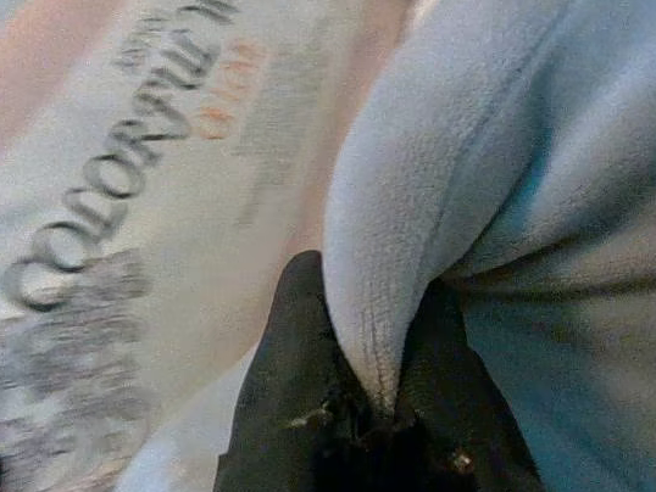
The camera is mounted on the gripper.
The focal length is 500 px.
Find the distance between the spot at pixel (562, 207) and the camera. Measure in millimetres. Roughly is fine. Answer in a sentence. The spot at pixel (562, 207) sits 73mm from the camera.
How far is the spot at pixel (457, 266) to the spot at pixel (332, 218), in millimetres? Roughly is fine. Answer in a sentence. The segment joining the spot at pixel (457, 266) and the spot at pixel (332, 218) has a length of 23mm.
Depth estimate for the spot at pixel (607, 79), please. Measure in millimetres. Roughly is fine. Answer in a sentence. The photo places the spot at pixel (607, 79) at a depth of 68mm.
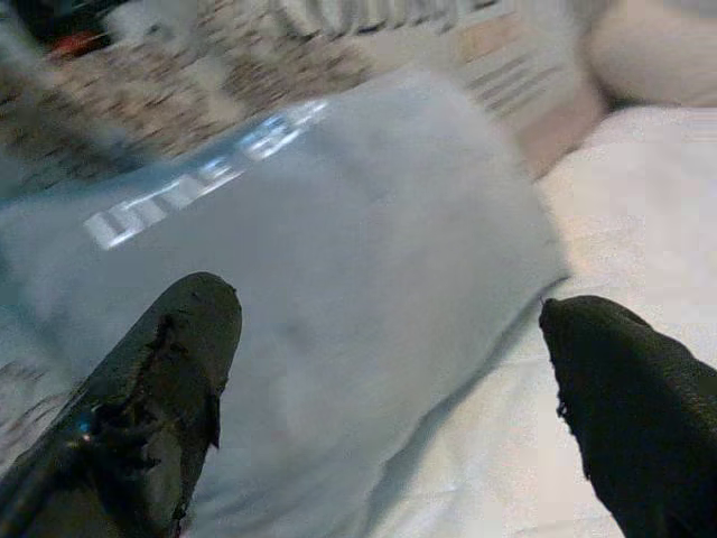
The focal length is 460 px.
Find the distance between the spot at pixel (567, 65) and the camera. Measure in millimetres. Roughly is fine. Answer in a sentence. The spot at pixel (567, 65) sits 865mm from the camera.
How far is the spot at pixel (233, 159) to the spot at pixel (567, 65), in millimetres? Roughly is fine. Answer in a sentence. The segment joining the spot at pixel (233, 159) and the spot at pixel (567, 65) has a length of 834mm.
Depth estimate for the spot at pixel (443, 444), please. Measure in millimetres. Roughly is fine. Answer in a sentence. The photo places the spot at pixel (443, 444) at a depth of 314mm.
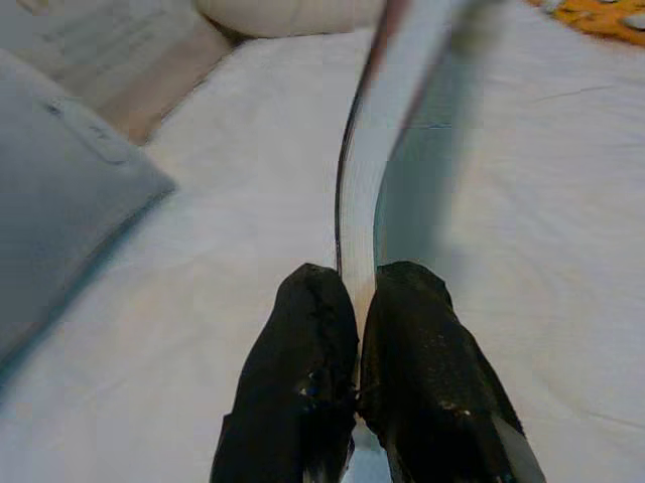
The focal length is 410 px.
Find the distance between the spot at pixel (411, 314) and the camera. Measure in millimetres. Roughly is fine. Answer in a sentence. The spot at pixel (411, 314) sits 70mm from the camera.
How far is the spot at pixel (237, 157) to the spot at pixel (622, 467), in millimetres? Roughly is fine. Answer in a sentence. The segment joining the spot at pixel (237, 157) and the spot at pixel (622, 467) has a length of 469mm.
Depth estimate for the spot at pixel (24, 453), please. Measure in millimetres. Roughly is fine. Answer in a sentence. The photo places the spot at pixel (24, 453) at a depth of 256mm.
